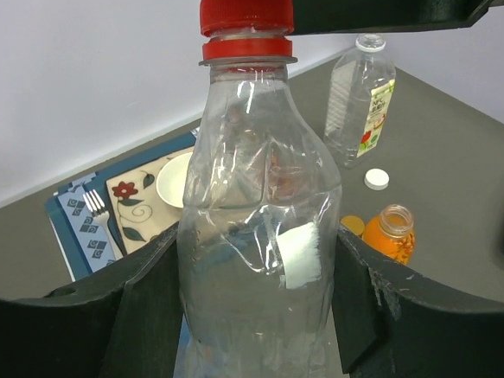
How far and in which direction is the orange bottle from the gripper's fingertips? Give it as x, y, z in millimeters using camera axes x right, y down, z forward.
(161, 41, 263)
